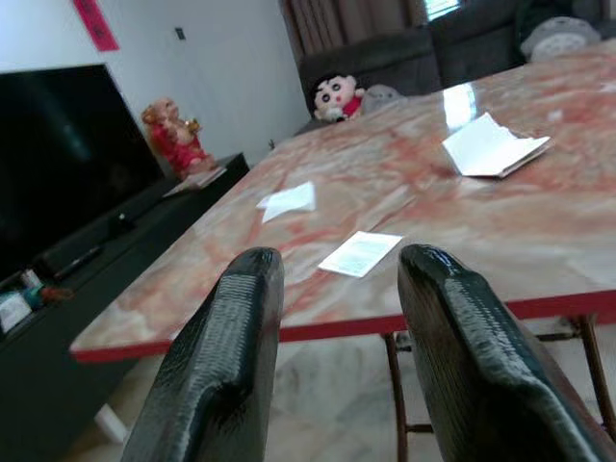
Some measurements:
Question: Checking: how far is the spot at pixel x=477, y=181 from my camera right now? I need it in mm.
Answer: The camera is 437 millimetres from the spot at pixel x=477, y=181.

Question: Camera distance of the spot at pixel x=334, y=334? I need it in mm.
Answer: Maybe 309 millimetres.

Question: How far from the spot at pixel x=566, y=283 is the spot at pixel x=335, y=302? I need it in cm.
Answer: I get 16.5 centimetres.

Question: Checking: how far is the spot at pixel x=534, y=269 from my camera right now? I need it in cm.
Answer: 27.8 centimetres or so.

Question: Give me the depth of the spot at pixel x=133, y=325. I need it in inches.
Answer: It's about 16.3 inches away.

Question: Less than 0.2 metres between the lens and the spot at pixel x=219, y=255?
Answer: No.

